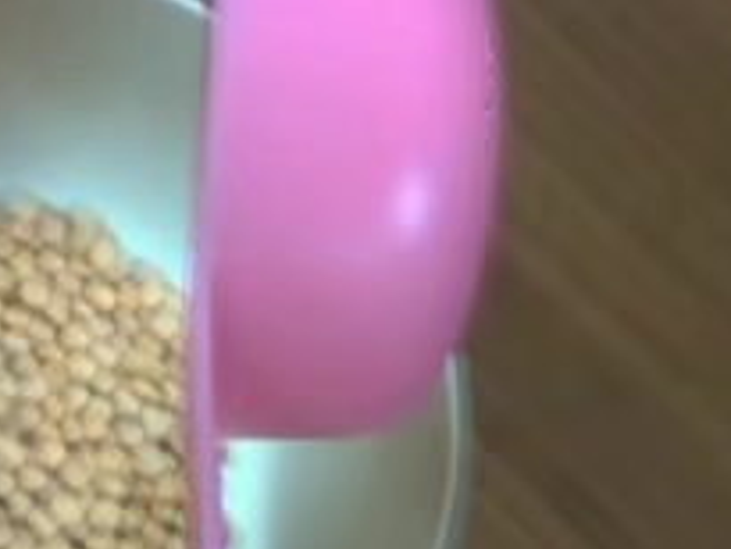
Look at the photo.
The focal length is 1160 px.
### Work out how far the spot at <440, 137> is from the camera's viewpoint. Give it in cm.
11.2 centimeters

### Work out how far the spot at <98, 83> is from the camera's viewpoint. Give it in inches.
9.5 inches

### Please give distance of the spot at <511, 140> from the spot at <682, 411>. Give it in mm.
100 millimeters

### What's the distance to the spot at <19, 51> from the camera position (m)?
0.234 meters

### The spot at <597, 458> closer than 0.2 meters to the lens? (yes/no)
no

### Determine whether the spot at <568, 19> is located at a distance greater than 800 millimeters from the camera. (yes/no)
no

